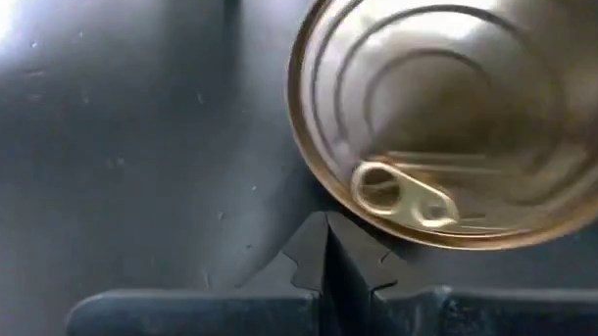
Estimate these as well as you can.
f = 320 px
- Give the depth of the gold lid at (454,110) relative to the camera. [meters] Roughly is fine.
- around 0.10 meters
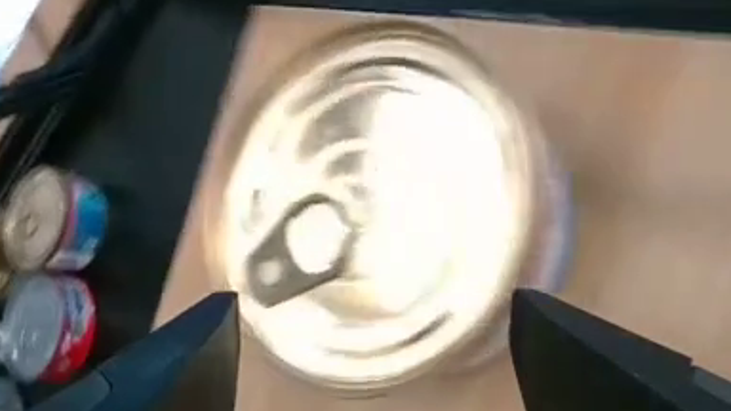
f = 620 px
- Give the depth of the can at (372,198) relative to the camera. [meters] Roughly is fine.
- around 0.14 meters
